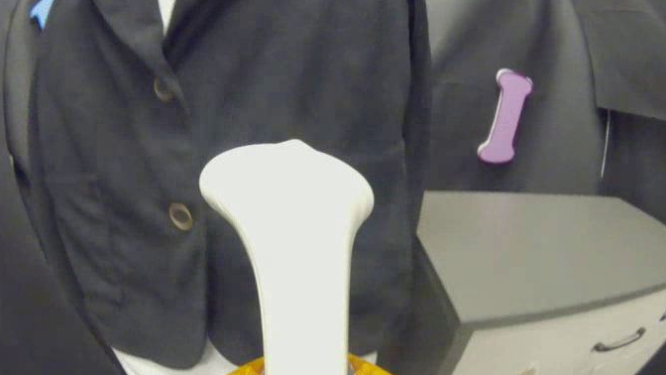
Operator: Give the 3D distance separating the smooth cream-white plastic garment steamer at (292, 267) and the spot at (176, 144). (Unit: centimetres)
Robot: 18.0 cm.
Operator: depth from camera for the smooth cream-white plastic garment steamer at (292, 267)
(Unit: centimetres)
Robot: 12.0 cm.
Operator: I want to know how far the dark navy woven jacket at (264, 98) is from the camera. (Unit: centimetres)
Robot: 24.3 cm.
